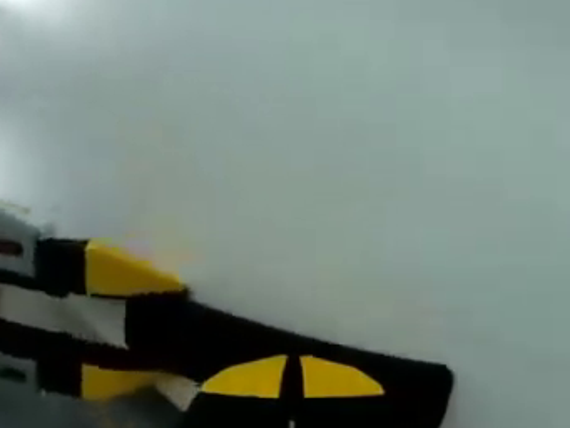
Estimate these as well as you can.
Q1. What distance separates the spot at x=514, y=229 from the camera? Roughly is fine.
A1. Looks like 117 mm.

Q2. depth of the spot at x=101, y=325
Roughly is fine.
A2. Roughly 183 mm.

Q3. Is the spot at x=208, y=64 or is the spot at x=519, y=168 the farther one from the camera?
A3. The spot at x=208, y=64 is the farther one.

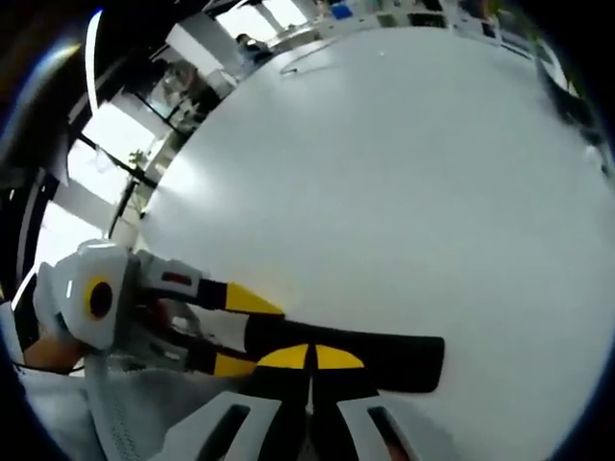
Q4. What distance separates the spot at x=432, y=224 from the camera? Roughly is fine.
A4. Looks like 132 mm.

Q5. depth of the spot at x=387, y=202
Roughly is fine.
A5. Roughly 157 mm.

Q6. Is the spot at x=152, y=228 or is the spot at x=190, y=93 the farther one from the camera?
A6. The spot at x=190, y=93 is the farther one.

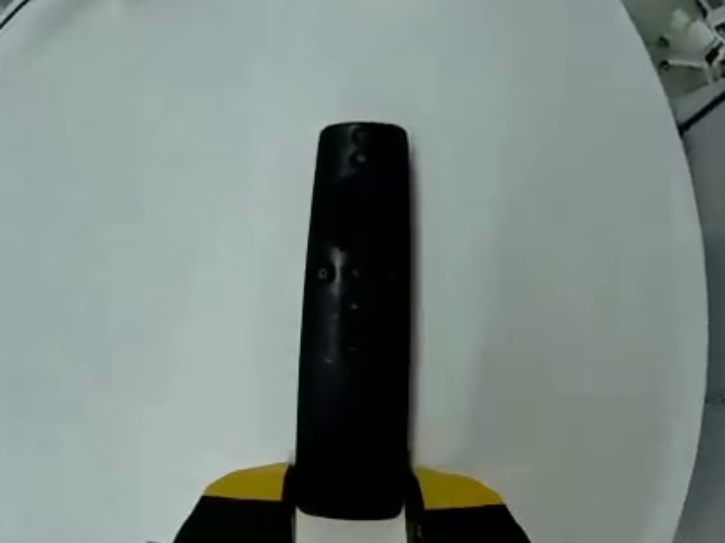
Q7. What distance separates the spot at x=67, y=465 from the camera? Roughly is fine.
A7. Looks like 119 mm.

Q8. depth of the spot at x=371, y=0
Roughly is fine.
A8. Roughly 194 mm.

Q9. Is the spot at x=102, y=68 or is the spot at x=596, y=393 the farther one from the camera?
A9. The spot at x=102, y=68 is the farther one.

